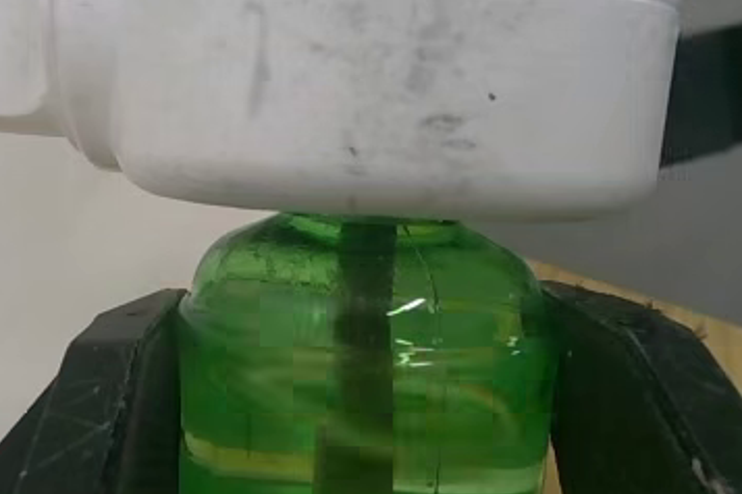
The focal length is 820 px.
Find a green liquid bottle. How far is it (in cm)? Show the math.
Position in the image: (358, 434)
Edges: (178, 400), (552, 420)
Span in pixels = sqrt((552 - 178)^2 + (420 - 400)^2) = 375 px
Actual span ≈ 3.8 cm
Distance from the camera = focal length * actual span / span in pixels = 820 * 3.8 / 375 = 8.3 cm
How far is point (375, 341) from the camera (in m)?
0.078
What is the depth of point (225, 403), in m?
0.083
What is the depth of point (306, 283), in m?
0.081
